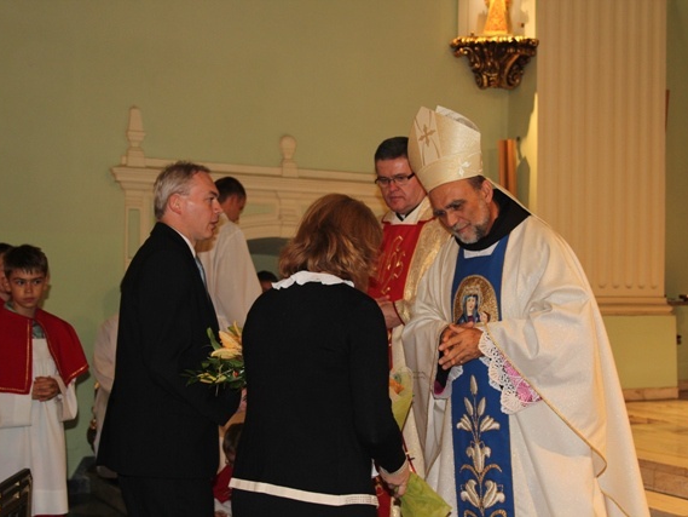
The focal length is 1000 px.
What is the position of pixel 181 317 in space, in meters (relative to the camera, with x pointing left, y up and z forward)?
(0.50, -0.18, 3.06)

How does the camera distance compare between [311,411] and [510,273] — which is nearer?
[311,411]

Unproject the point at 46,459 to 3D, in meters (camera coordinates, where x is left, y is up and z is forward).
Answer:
(1.42, -0.96, 4.77)

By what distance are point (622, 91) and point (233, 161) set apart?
11.3 ft

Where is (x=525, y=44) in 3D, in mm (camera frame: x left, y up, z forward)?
(-1514, 1787, 8346)

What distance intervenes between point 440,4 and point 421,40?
390 mm

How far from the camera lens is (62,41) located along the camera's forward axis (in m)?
7.06

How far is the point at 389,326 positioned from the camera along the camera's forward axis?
13.6 ft

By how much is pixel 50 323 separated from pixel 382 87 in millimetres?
4210

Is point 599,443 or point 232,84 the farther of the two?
point 232,84

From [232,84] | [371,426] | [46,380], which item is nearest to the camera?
[371,426]

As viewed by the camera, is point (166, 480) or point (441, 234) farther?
point (441, 234)

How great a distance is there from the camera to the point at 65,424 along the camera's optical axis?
7085mm

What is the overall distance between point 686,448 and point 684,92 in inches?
183

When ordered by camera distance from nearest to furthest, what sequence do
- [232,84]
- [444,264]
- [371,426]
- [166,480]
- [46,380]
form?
[371,426] < [166,480] < [444,264] < [46,380] < [232,84]

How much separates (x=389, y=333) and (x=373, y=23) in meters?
4.60

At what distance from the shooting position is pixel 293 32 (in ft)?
26.0

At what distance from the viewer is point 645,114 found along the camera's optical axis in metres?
8.70

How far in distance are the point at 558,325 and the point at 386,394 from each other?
882 mm

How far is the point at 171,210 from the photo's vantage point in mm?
3295

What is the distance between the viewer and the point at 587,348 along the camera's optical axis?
3154 millimetres

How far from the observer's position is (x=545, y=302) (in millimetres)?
3206

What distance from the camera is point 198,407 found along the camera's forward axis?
119 inches
